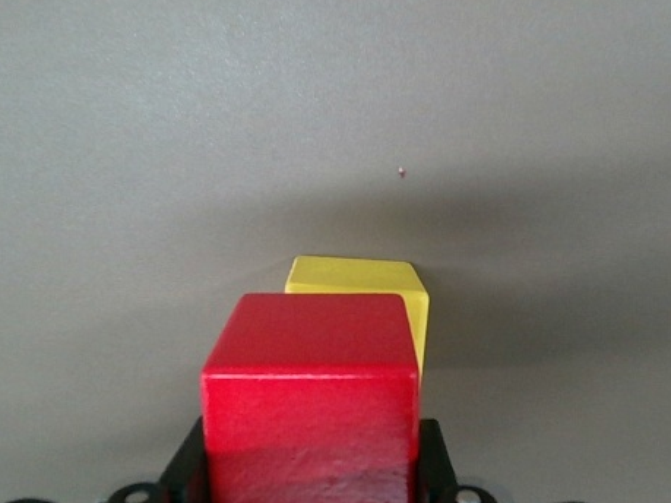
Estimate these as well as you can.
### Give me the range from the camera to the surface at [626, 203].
0.236 metres

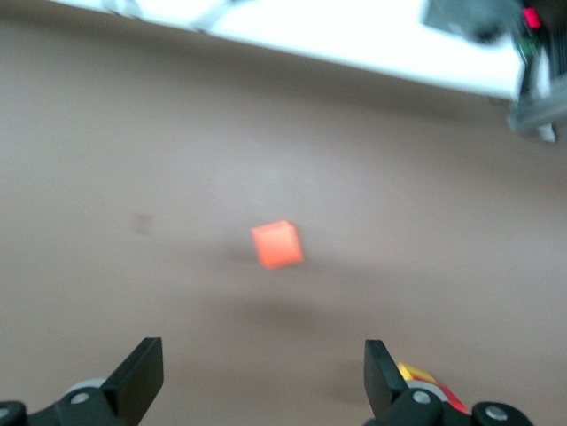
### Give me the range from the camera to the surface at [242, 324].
0.488 metres

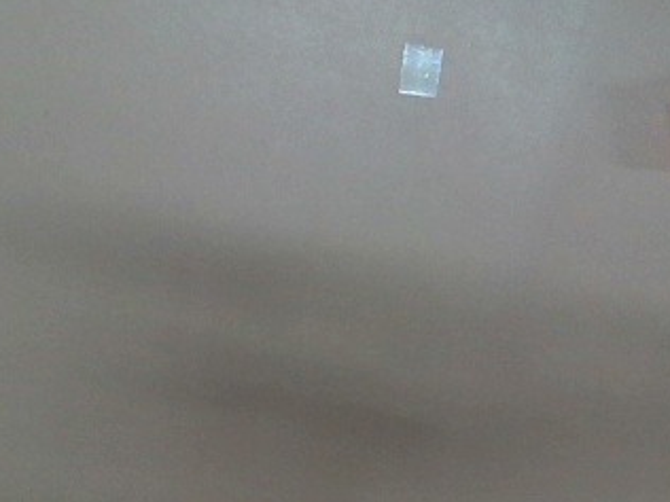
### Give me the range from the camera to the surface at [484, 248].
0.526 metres

